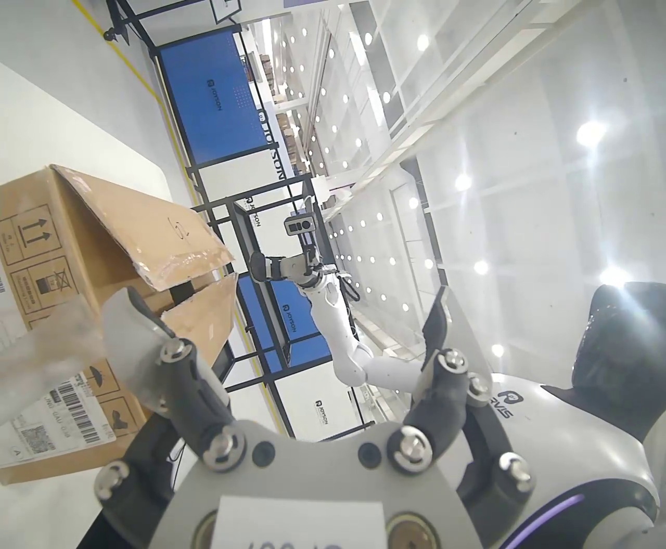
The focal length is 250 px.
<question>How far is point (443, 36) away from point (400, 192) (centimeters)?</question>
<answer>272.7 centimeters or so.</answer>
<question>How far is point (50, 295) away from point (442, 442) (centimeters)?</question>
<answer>25.5 centimeters or so.</answer>
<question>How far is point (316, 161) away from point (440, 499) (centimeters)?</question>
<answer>638.2 centimeters or so.</answer>
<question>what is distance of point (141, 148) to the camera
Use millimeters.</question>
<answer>That's 2021 millimeters.</answer>
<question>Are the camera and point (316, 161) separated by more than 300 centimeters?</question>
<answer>yes</answer>
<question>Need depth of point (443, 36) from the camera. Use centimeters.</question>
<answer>It's about 357.5 centimeters away.</answer>
